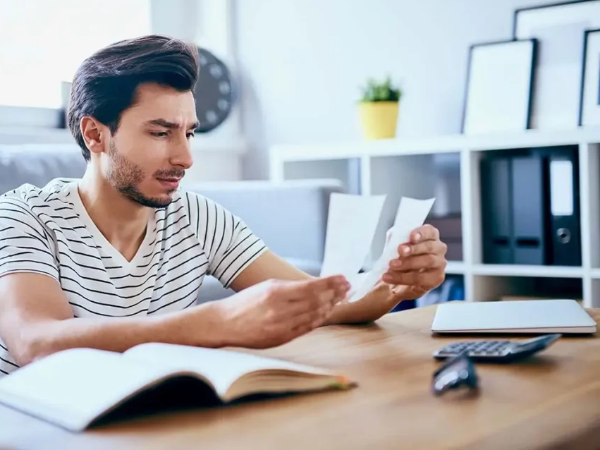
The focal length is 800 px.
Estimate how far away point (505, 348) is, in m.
0.983
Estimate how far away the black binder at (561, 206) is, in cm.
232.2
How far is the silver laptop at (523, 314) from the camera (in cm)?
123.1
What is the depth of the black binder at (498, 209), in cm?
245.7
